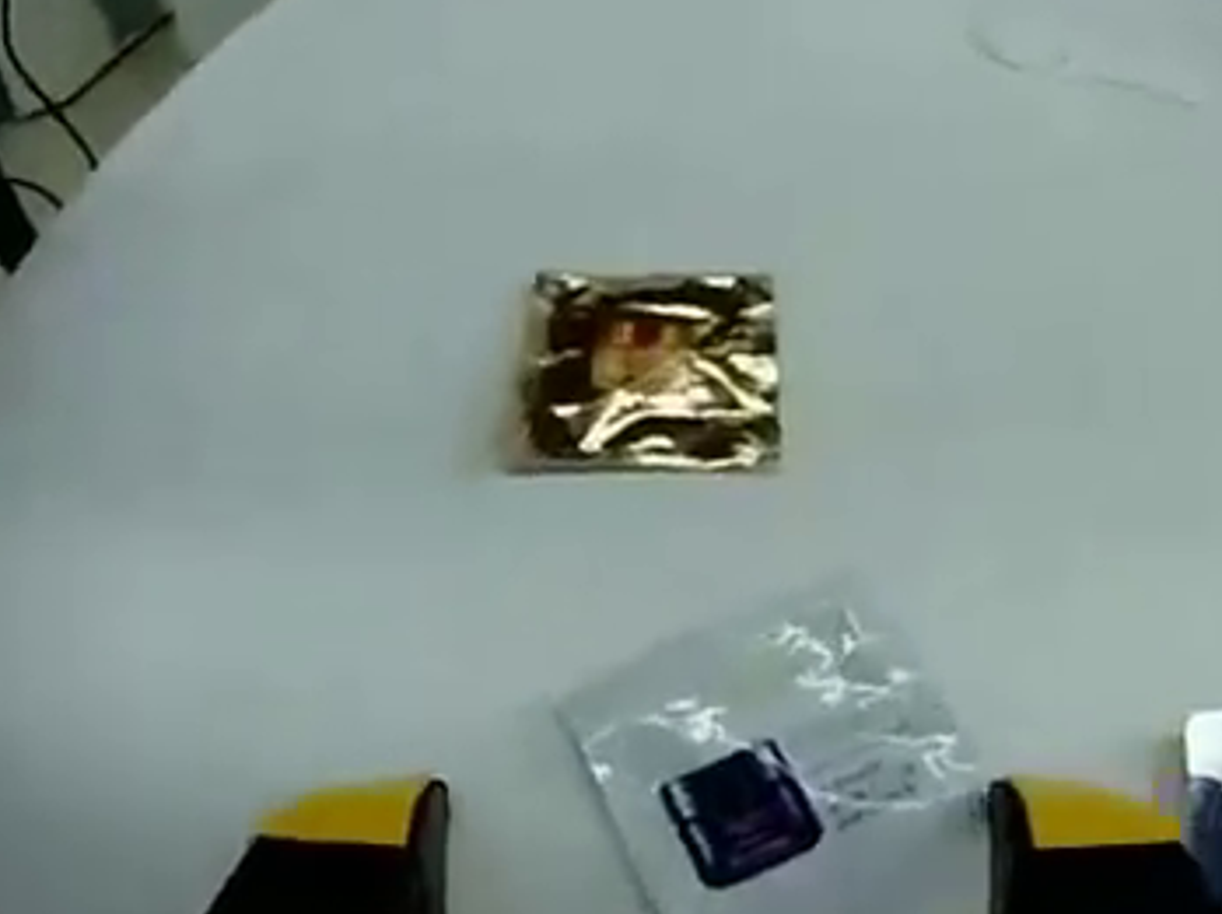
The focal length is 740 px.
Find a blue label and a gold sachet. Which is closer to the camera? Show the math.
Blue label: at (775, 786), depth ≈ 12.3 cm
Gold sachet: at (653, 369), depth ≈ 17.8 cm
Depths: 12.3 < 17.8
Closer to the camera: blue label
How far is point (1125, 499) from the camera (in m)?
0.16
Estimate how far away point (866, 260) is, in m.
0.20
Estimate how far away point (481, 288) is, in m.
0.20
